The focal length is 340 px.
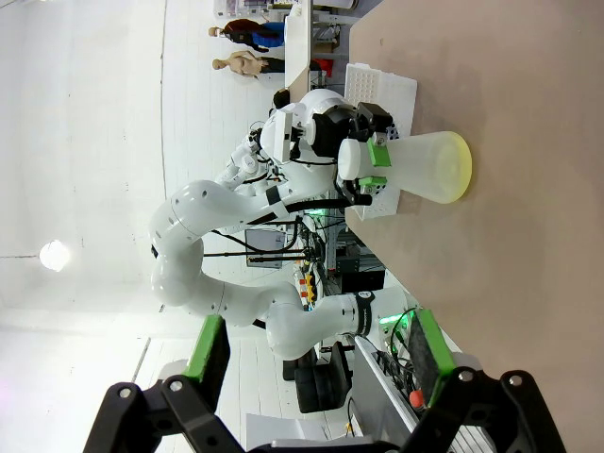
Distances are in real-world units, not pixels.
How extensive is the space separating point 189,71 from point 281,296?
413.3cm

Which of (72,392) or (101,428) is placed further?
(72,392)

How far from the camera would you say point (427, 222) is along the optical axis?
0.551m

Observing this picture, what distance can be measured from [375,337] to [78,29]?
5.113 m

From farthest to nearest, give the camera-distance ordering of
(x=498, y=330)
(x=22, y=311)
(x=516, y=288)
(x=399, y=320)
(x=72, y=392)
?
(x=22, y=311)
(x=72, y=392)
(x=399, y=320)
(x=498, y=330)
(x=516, y=288)

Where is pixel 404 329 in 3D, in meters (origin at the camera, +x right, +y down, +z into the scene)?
(0.273, 0.268, 0.885)

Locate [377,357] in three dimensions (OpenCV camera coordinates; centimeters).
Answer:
(24.1, 41.7, 107.2)

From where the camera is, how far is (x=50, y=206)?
395.9cm

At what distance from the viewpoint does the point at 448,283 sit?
489 millimetres

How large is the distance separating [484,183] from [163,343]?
3917 mm

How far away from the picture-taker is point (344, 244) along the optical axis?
217.7 cm

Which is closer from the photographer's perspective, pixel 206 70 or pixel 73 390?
pixel 73 390

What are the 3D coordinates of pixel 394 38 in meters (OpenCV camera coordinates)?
(0.181, -0.393, 0.602)

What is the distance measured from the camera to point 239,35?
3.595 metres

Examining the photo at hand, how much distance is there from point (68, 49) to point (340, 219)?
4426 mm

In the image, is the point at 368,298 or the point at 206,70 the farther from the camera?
the point at 206,70

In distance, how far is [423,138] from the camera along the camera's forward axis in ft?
1.481

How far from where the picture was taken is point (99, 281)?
4.465 metres

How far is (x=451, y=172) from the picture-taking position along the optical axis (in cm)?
43.4

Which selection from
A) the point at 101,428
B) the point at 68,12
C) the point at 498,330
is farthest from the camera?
the point at 68,12

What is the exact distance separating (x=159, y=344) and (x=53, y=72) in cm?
393.1

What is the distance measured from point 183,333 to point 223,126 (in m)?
2.722

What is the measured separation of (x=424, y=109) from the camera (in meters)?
0.528
